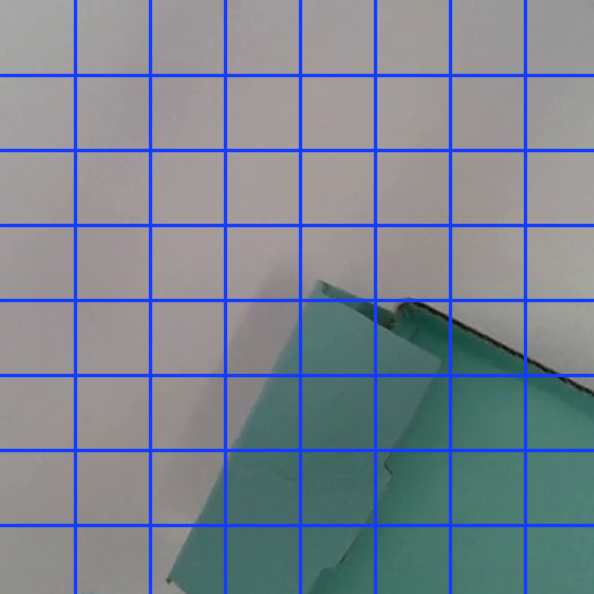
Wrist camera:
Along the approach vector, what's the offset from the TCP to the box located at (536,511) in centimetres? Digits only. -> 9
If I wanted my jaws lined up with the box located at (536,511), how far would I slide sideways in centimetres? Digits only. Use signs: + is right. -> 7
